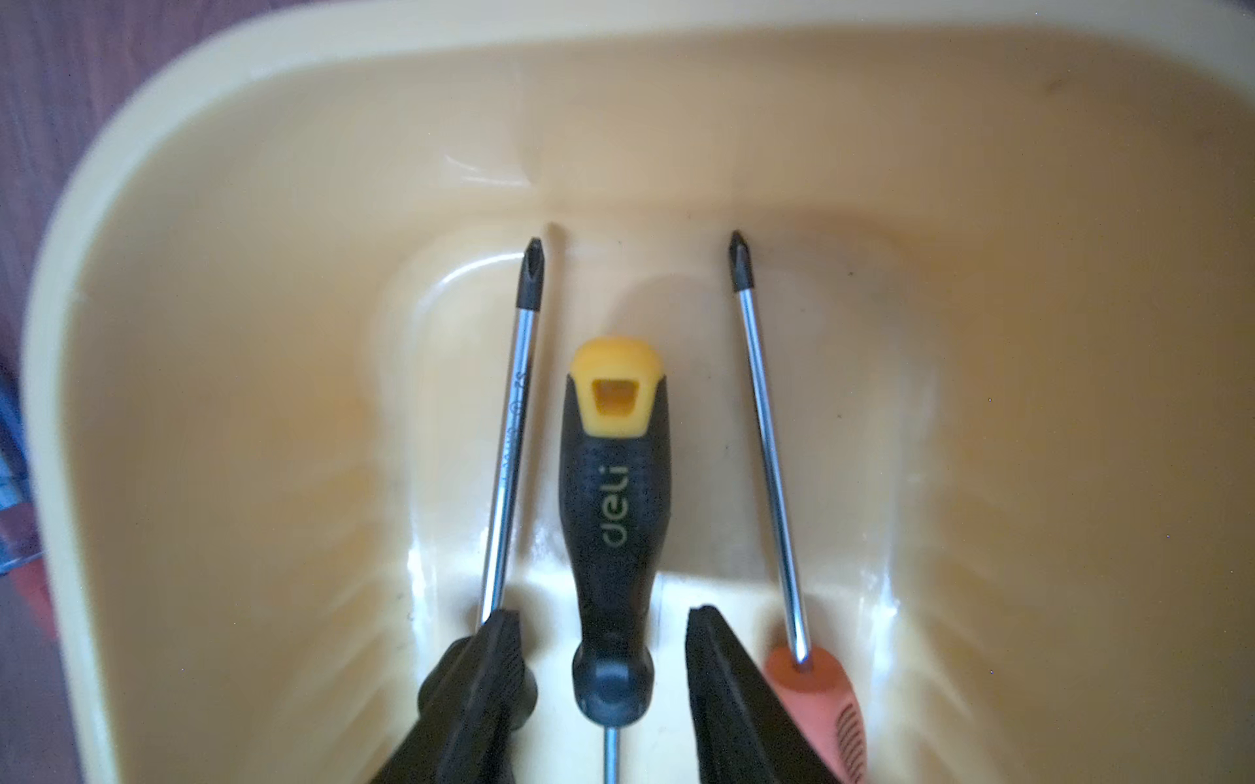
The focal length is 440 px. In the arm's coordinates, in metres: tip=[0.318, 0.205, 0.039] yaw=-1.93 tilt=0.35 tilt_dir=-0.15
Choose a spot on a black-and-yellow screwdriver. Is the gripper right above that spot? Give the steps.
Black-and-yellow screwdriver: at (615, 489)
Spot straight below the gripper: (610, 636)
Gap right in the image ~ 0.001 m
Gap up in the image ~ 0.032 m
Image right, in the arm's axes = (cos(yaw), sin(yaw)) = (cos(-1.93), sin(-1.93)) = (-0.352, -0.936)
Image up, in the arm's axes = (-sin(yaw), cos(yaw)) = (0.936, -0.352)
Move = gap right * image right + gap up * image up = 0.001 * (-0.352, -0.936) + 0.032 * (0.936, -0.352) = (0.030, -0.012) m
New position = tip + move = (0.318, 0.205) + (0.030, -0.012) = (0.348, 0.193) m
Distance to move = sqrt(0.030**2 + (-0.012)**2) = 0.032 m
Lined up (within 0.02 m)? 0.032 >= 0.02, so no
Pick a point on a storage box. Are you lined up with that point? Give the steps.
Storage box: at (203, 340)
Spot straight below the gripper: (610, 636)
Gap right in the image ~ -0.064 m
Gap up in the image ~ 0.060 m
Image right, in the arm's axes = (cos(yaw), sin(yaw)) = (cos(-1.93), sin(-1.93)) = (-0.352, -0.936)
Image up, in the arm's axes = (-sin(yaw), cos(yaw)) = (0.936, -0.352)
Move = gap right * image right + gap up * image up = -0.064 * (-0.352, -0.936) + 0.060 * (0.936, -0.352) = (0.079, 0.039) m
New position = tip + move = (0.318, 0.205) + (0.079, 0.039) = (0.397, 0.244) m
Distance to move = sqrt(0.079**2 + 0.039**2) = 0.088 m
Lined up (within 0.02 m)? 0.088 >= 0.02, so no
